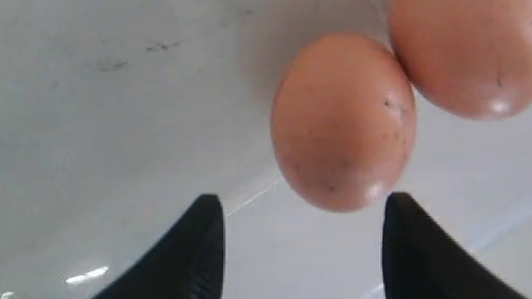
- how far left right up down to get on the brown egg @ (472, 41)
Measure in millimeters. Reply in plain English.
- The end effector points straight at the brown egg @ (472, 41) after shifting 43 mm to the right and 37 mm up.
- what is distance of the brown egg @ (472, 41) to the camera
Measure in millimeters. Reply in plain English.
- The camera sees the brown egg @ (472, 41) at a depth of 136 mm.
